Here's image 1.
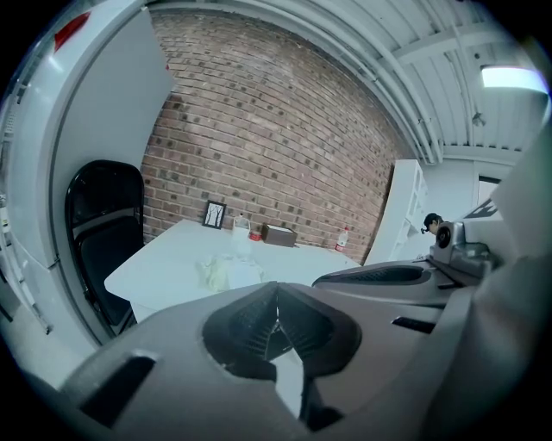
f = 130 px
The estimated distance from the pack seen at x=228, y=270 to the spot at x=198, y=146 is 70.3 cm.
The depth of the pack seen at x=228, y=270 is 29.9 cm.
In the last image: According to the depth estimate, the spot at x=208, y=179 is 68.3 cm from the camera.
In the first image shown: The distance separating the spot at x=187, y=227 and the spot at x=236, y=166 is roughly 43.6 cm.
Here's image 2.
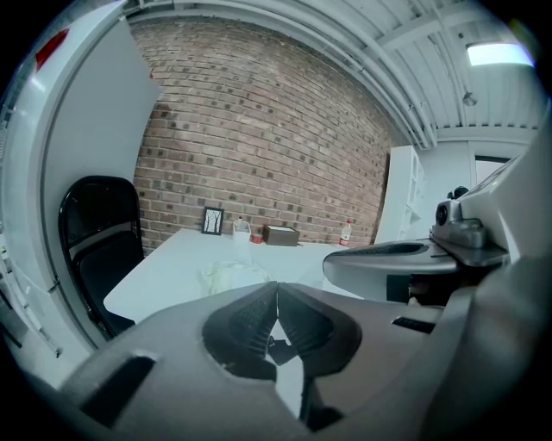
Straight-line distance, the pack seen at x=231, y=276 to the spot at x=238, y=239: 39.6 cm.
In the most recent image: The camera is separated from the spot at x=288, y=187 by 84.1 cm.
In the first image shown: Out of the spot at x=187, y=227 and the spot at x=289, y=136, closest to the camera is the spot at x=187, y=227.
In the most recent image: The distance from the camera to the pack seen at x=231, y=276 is 28.0 cm.
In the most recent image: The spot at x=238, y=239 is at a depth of 66.4 cm.
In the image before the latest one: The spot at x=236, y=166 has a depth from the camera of 71.8 cm.
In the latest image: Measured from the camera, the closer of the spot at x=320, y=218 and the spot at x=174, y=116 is the spot at x=174, y=116.
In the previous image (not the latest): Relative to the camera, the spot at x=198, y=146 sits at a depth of 61.9 cm.
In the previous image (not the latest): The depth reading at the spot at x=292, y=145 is 79.4 cm.
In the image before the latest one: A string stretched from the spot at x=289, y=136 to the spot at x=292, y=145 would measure 6.7 cm.
